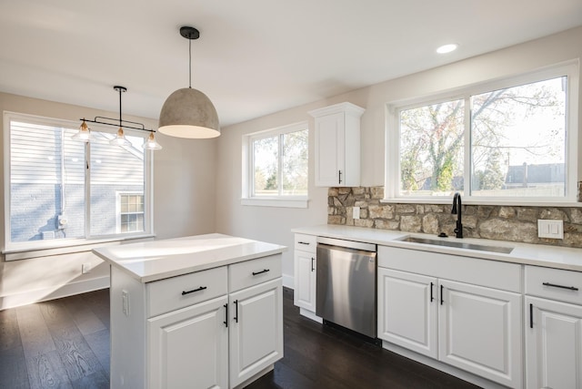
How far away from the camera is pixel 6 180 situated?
3266mm

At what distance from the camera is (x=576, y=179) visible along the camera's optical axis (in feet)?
6.64

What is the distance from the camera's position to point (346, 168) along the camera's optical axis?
118 inches

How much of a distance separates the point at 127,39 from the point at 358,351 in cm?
300

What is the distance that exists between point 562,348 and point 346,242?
146 cm

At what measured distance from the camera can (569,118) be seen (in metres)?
2.08

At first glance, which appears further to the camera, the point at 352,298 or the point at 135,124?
the point at 135,124

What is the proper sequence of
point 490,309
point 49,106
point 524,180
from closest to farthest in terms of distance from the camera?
1. point 490,309
2. point 524,180
3. point 49,106

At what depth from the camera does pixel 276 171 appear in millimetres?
4195

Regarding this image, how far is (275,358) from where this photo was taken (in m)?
2.02

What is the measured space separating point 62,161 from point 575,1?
5041 mm

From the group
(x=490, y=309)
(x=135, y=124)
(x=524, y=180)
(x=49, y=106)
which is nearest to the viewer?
(x=490, y=309)

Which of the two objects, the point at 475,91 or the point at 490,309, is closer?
the point at 490,309

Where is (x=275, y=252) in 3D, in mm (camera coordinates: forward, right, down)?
(2031, -106, 410)

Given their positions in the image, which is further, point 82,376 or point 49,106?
point 49,106

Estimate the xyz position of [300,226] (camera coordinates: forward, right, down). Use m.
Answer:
(3.75, 0.12, 0.41)

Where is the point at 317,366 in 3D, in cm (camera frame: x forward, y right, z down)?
(217, 20, 129)

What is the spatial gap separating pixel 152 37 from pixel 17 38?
0.98 meters

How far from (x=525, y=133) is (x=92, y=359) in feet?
12.6

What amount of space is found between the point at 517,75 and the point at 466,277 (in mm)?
1627

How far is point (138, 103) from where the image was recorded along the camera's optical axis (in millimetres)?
3646

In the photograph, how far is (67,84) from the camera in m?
2.98

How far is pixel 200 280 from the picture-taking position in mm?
1619
